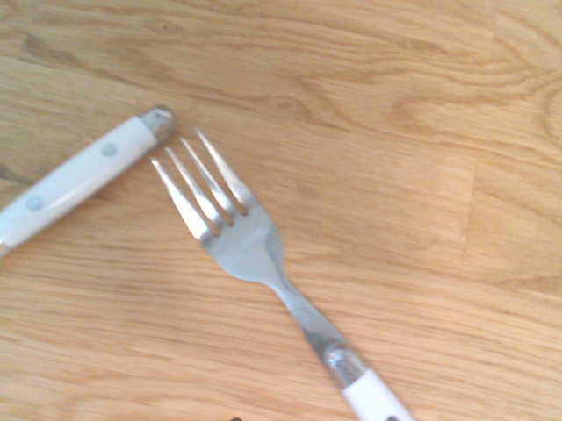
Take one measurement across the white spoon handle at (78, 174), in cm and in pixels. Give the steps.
Physical size ~ 1.5 cm
Edges: (68, 159), (92, 194)
Size in pixels = sqrt((92 - 68)**2 + (194 - 159)**2) = 42 px
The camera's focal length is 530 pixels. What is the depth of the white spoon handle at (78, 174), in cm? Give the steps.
Distance = focal length * physical size / size in pixels = 530 * 1.5 / 42 = 18.9 cm
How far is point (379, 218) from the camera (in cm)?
21.5
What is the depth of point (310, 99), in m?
0.224
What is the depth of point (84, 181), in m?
0.194
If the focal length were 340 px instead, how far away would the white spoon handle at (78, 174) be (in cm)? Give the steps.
Distance = focal length * physical size / size in pixels = 340 * 1.5 / 42 = 12.1 cm
